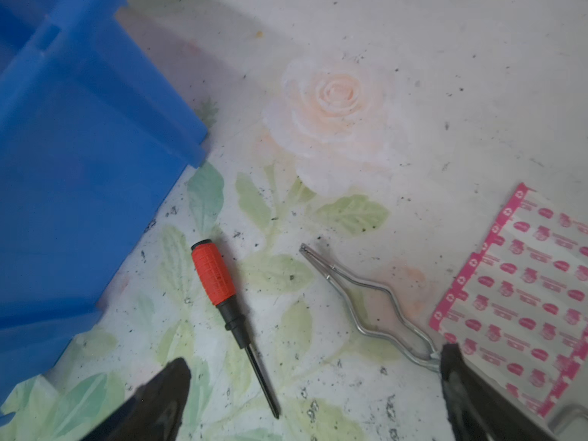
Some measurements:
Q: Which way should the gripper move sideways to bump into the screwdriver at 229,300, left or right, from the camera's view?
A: Left
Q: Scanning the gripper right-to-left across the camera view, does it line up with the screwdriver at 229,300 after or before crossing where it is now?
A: After
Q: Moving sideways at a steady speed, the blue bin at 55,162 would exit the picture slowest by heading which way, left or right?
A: Right
